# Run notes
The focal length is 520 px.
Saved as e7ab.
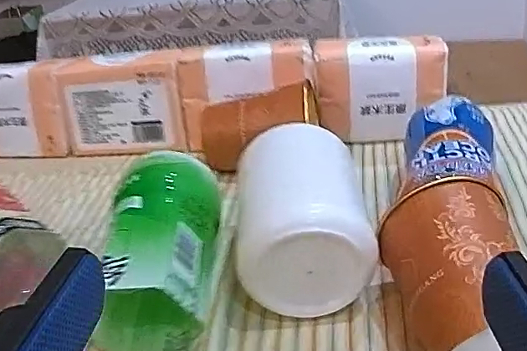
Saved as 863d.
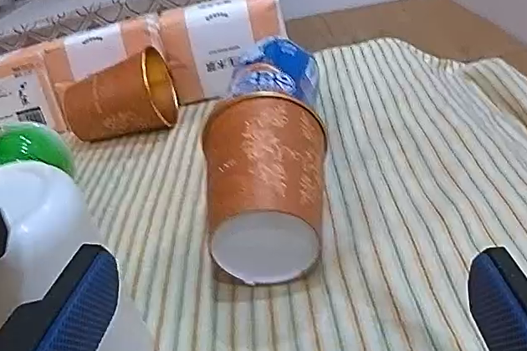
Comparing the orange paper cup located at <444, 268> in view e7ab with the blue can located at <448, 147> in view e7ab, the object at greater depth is the blue can.
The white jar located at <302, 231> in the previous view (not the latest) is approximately 2.7 in in width.
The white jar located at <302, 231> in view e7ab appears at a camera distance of 9.3 in.
